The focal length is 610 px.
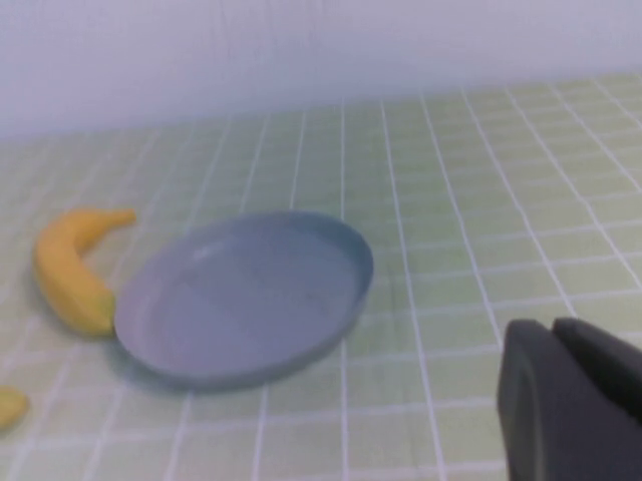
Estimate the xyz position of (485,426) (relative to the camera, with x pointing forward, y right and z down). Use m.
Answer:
(0.328, 0.089, 0.093)

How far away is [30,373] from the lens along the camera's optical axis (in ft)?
1.341

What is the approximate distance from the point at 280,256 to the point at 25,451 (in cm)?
22.2

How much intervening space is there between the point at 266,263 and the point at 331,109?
344 millimetres

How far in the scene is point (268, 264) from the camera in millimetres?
481

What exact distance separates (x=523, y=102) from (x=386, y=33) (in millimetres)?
180

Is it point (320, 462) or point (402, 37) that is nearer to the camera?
point (320, 462)

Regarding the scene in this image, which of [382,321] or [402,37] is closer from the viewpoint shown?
[382,321]

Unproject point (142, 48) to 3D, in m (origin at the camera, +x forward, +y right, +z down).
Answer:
(0.764, -0.219, -0.256)

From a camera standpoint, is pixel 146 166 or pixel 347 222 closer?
pixel 347 222

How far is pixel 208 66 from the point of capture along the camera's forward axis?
2.523 feet

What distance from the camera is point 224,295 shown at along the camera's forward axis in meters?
0.456

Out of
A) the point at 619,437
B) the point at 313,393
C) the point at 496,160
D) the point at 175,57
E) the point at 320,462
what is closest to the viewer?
the point at 619,437

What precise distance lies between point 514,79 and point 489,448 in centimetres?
56.4

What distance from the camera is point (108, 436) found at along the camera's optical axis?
36.2 centimetres

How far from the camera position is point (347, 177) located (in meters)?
0.599

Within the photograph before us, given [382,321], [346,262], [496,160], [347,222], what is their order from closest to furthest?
[382,321] < [346,262] < [347,222] < [496,160]

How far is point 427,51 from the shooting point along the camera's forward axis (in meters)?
0.741

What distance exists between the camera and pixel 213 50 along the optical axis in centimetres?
75.7

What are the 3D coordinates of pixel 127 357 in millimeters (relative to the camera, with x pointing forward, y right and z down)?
(416, -130, 71)

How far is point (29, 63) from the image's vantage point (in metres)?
0.787

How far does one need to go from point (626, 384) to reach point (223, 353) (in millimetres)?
333

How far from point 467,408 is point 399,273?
135 mm
